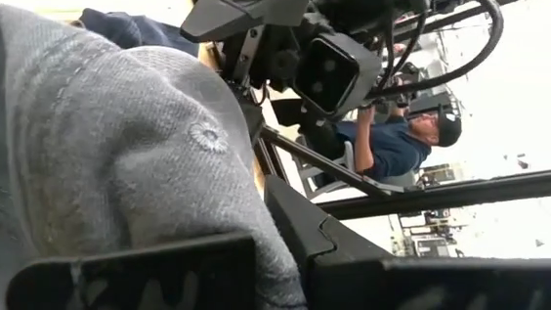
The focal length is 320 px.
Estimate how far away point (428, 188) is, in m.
0.606
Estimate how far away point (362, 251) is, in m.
0.059
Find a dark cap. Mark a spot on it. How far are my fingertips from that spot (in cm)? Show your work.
Where the fingertips would meet: at (270, 192), depth ≈ 11.0 cm
Dark cap: at (449, 122), depth ≈ 162.4 cm
Ahead = object depth - fingertip depth = 162.4 - 11.0 = 151.4 cm
Right of the fingertips ≈ 107.2 cm
Down from the fingertips ≈ -9.3 cm
Distance = √(ahead² + right² + down²) = √(151.4² + 107.2² + (-9.3)²) = 185.7 cm
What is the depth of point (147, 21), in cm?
44.7
